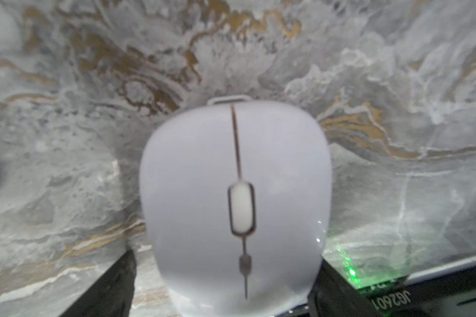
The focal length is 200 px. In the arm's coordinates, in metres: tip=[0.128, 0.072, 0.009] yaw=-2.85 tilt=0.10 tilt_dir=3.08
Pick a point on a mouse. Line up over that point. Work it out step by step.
Mouse: at (236, 248)
Spot straight below the gripper: (222, 253)
Error right in the image ≈ 0.002 m
Error up in the image ≈ 0.028 m
Image right, in the arm's axes = (cos(yaw), sin(yaw)) = (cos(-2.85), sin(-2.85)) = (-0.958, -0.287)
Image up, in the arm's axes = (-sin(yaw), cos(yaw)) = (0.287, -0.958)
Move = error right × image right + error up × image up = 0.002 × (-0.958, -0.287) + 0.028 × (0.287, -0.958) = (0.006, -0.027) m
Goal = tip + move = (0.128, 0.072) + (0.006, -0.027) = (0.134, 0.045) m
Length of the move = √(0.006² + (-0.027)²) = 0.028 m
Lined up already (within 0.02 m)? 0.028 ≥ 0.02, so no
